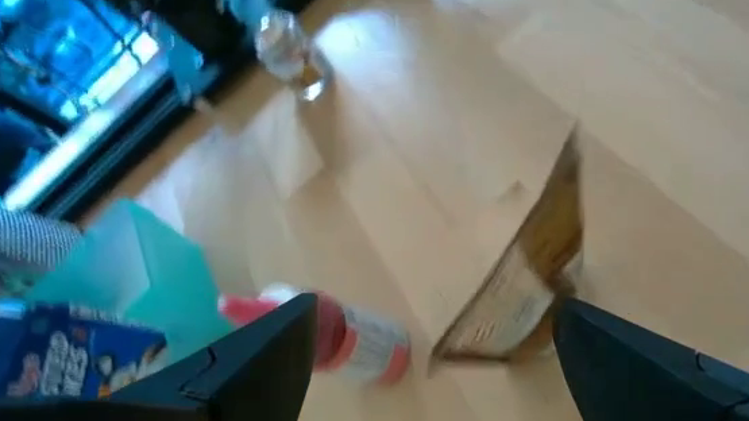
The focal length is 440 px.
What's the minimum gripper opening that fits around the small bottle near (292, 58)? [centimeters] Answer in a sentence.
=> The real width of the small bottle near (292, 58) is roughly 4.1 cm.
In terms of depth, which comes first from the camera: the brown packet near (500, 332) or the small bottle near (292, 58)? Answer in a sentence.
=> Of the two, the brown packet near (500, 332) and the small bottle near (292, 58), the one nearest the camera is the brown packet.
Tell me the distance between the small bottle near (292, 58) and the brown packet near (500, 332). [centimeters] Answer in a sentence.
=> The estimated distance from the brown packet near (500, 332) to the small bottle near (292, 58) is 27.7 cm.
